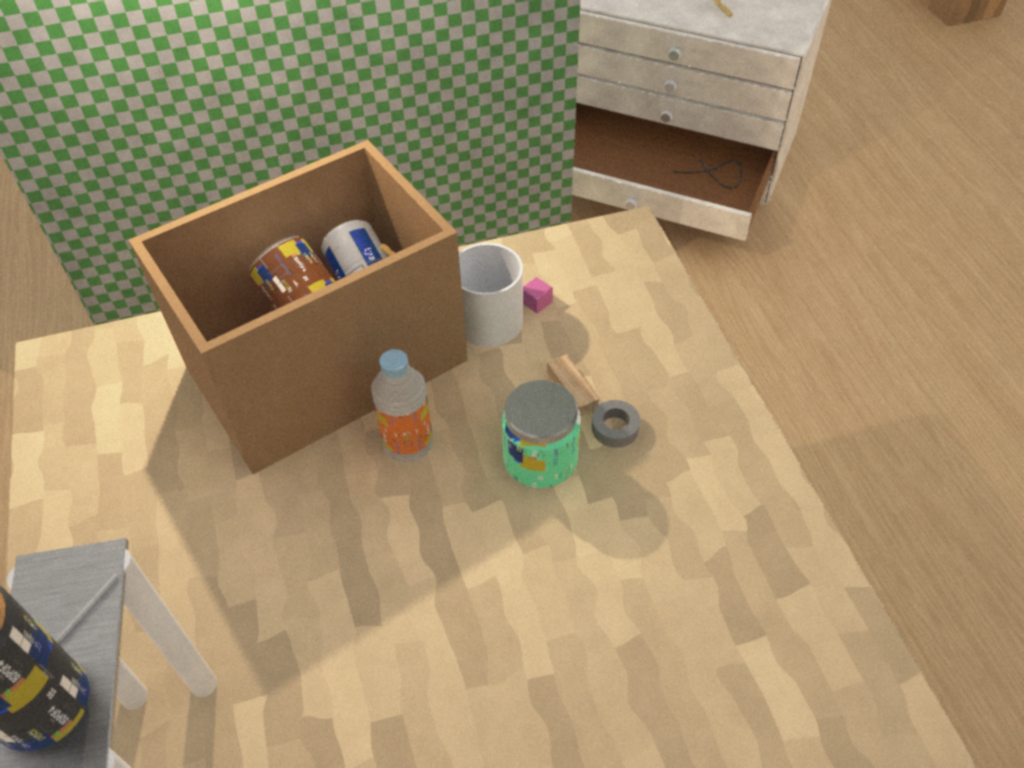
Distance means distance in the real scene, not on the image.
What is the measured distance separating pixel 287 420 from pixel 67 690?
47.0 centimetres

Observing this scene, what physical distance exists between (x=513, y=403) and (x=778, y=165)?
4.789ft

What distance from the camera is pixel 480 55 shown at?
4.967 feet

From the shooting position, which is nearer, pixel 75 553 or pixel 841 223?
pixel 75 553

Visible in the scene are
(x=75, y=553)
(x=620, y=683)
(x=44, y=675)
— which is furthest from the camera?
(x=620, y=683)

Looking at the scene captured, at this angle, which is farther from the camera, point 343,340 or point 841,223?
point 841,223

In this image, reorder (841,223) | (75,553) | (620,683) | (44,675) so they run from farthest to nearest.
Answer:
(841,223)
(620,683)
(75,553)
(44,675)

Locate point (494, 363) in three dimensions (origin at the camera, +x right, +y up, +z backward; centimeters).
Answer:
(-2.2, 2.6, -120.0)

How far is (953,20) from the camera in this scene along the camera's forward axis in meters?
2.759

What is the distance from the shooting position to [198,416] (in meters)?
1.155

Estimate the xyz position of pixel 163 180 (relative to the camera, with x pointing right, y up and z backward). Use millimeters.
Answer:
(-563, 329, -1519)

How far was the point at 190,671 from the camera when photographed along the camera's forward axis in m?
0.890

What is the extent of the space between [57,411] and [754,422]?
0.855 meters

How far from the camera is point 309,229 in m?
1.159

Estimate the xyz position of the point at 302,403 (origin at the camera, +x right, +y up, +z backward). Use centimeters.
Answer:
(-23.8, -2.2, -106.8)

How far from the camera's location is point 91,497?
1085 mm

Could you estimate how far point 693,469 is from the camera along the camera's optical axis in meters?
1.096

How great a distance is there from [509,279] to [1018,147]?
1832 mm

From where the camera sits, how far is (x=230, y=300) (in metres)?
1.160

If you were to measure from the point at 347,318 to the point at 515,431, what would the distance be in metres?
0.219

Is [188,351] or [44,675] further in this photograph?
[188,351]

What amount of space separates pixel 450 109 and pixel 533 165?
0.692 ft

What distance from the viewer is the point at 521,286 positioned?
117.8cm
